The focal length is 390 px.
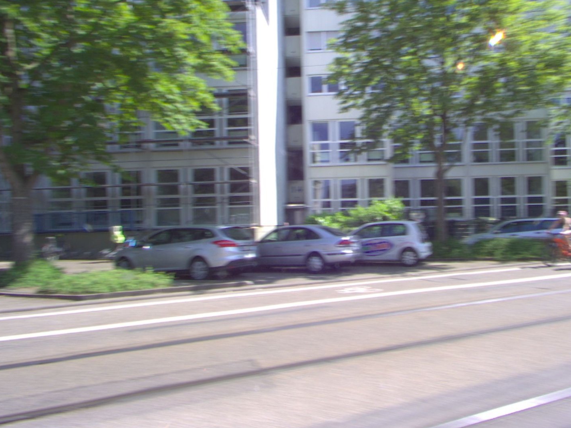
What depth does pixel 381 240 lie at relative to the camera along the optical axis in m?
12.7

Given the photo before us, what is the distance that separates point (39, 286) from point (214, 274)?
3.96m

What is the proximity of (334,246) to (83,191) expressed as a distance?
15100 mm

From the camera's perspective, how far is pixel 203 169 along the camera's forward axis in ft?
70.5

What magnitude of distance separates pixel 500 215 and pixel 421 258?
1173 cm

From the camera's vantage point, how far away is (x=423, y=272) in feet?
36.7

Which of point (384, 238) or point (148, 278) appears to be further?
point (384, 238)

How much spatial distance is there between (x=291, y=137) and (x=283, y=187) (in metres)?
3.54

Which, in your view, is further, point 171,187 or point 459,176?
point 459,176

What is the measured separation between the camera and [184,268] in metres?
10.7

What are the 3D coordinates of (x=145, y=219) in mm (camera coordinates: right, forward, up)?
(-6871, 20288, -261)

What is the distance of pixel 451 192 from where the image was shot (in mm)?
29739

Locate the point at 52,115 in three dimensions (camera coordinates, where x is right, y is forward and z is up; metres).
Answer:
(-5.66, 10.28, 2.31)

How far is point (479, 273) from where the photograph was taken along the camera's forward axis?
35.1 ft

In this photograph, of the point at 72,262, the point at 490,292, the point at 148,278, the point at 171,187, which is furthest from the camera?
the point at 171,187

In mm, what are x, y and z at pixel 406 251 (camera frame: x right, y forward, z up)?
(3895, 12315, -1156)

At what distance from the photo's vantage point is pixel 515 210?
25574 millimetres

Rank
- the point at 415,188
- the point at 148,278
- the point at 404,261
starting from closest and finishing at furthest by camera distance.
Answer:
the point at 148,278, the point at 404,261, the point at 415,188

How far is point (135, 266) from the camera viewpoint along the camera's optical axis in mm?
11533

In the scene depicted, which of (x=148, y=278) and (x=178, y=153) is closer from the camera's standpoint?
(x=148, y=278)

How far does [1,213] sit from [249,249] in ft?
54.9

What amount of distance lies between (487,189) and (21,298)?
1200 inches

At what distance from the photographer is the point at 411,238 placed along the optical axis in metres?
12.3
